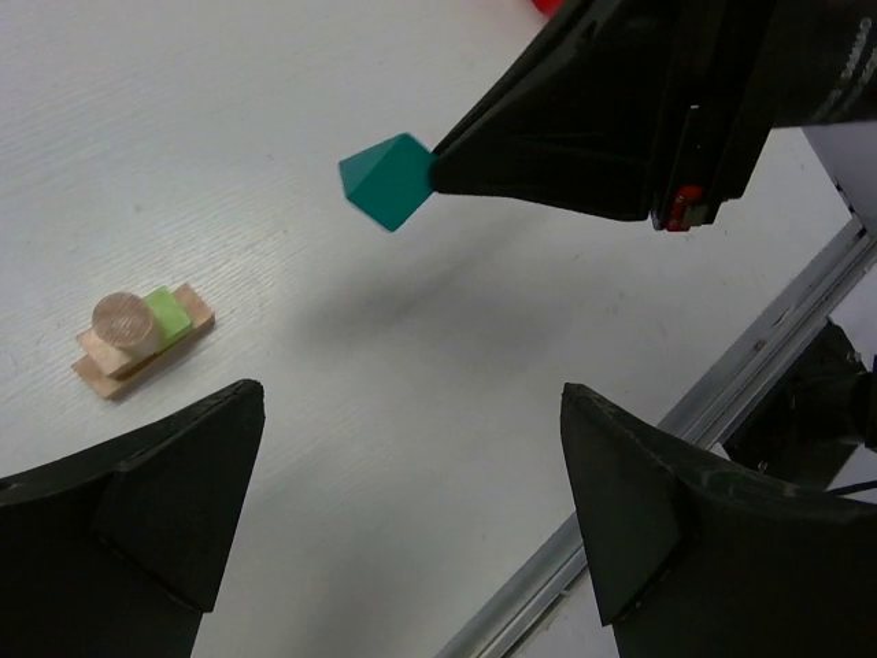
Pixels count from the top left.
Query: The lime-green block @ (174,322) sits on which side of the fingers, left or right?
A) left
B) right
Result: A)
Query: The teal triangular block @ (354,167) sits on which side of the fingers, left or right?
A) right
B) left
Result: B)
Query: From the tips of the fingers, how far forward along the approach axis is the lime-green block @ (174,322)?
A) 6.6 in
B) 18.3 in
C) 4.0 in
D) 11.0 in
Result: C)
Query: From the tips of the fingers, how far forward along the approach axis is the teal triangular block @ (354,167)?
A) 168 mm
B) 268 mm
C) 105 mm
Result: C)
